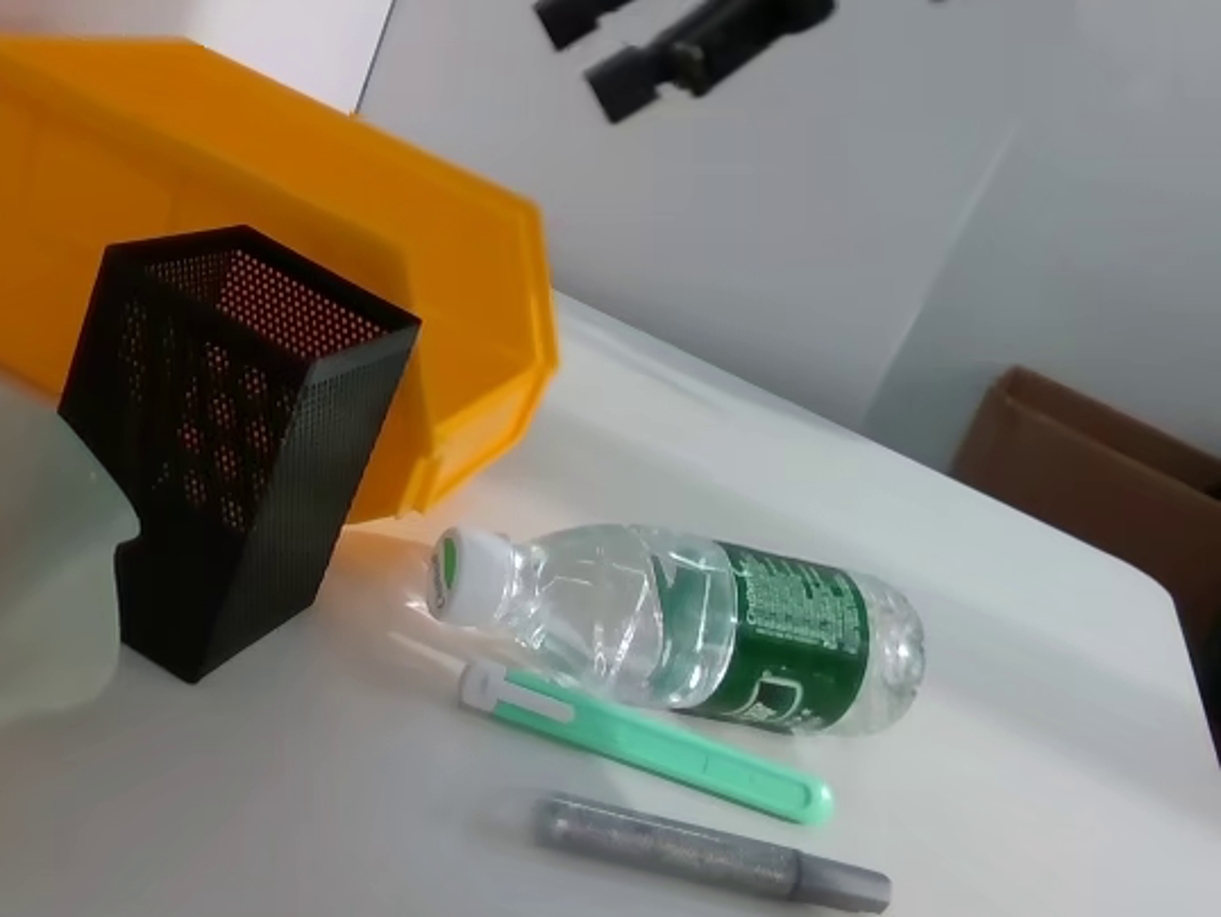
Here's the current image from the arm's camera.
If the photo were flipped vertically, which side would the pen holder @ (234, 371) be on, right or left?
left

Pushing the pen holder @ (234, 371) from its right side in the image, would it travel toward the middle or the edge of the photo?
the edge

